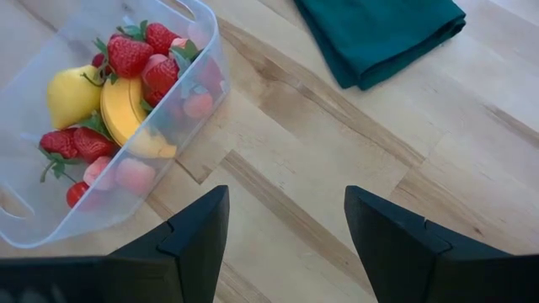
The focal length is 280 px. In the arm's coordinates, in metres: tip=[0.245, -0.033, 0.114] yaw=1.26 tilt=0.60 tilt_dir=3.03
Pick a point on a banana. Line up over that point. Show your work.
Banana: pixel (125, 107)
Where the gripper would land: (301, 207)
Gap right in the picture ≈ -0.146 m
Gap up in the picture ≈ 0.081 m
Picture right, in the arm's axes = (cos(yaw), sin(yaw)) = (cos(1.26), sin(1.26)) = (0.306, 0.952)
Picture up, in the arm's axes = (-sin(yaw), cos(yaw)) = (-0.952, 0.306)
Move = gap right · picture right + gap up · picture up = -0.146 · (0.306, 0.952) + 0.081 · (-0.952, 0.306) = (-0.122, -0.114) m
Goal = tip + move = (0.245, -0.033) + (-0.122, -0.114) = (0.123, -0.147) m
Distance to move = √((-0.122)² + (-0.114)²) = 0.167 m
Lined up before the move (within 0.02 m)? 0.167 ≥ 0.02, so no
